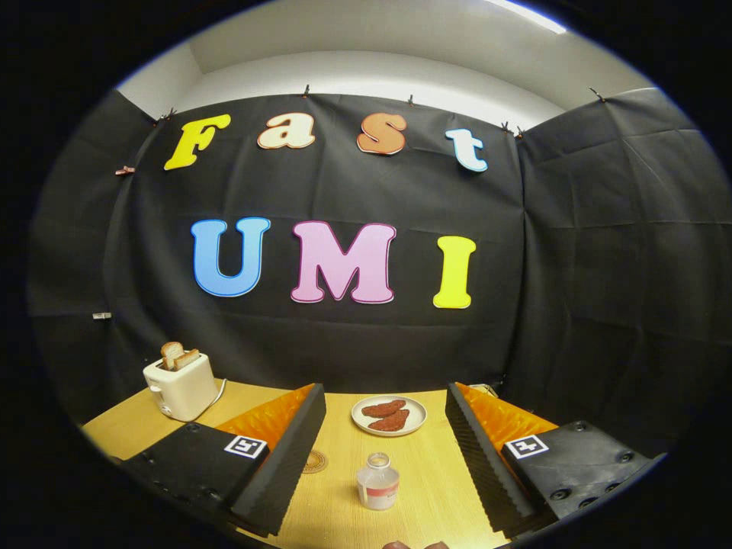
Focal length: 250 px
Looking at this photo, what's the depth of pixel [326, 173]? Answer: Roughly 33.0 in.
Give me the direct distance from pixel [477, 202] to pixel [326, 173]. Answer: Roughly 23.8 in.
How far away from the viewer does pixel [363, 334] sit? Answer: Roughly 32.6 in.
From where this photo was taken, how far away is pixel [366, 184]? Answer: Roughly 33.6 in.
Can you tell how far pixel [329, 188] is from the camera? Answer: Roughly 33.0 in.
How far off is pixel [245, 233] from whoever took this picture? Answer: Roughly 31.4 in.
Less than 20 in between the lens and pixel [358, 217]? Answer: No.
